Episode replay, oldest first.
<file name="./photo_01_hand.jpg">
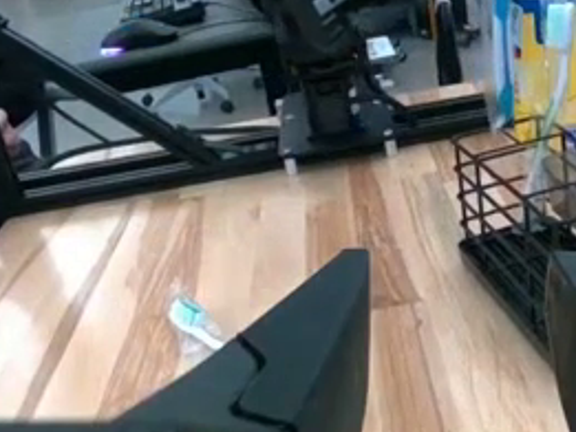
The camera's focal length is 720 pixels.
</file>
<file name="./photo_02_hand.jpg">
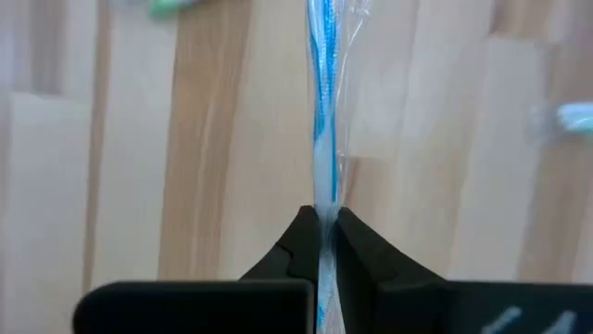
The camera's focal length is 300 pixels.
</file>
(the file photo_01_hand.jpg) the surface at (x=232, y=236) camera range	25.8 inches
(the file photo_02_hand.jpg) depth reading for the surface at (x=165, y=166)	6.8 inches
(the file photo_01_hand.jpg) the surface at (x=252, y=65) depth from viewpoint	45.2 inches
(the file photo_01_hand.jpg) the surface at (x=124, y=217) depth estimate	29.4 inches
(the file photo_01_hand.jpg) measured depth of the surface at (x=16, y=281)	26.3 inches
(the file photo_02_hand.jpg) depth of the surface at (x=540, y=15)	6.8 inches
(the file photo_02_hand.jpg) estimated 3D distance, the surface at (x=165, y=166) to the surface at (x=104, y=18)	3.4 inches
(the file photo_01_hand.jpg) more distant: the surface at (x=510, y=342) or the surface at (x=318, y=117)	the surface at (x=318, y=117)
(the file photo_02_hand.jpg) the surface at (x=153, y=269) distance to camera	7.0 inches
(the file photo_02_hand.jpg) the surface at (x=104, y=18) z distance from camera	6.4 inches
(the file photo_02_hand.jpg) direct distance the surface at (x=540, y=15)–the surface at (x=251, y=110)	6.9 inches
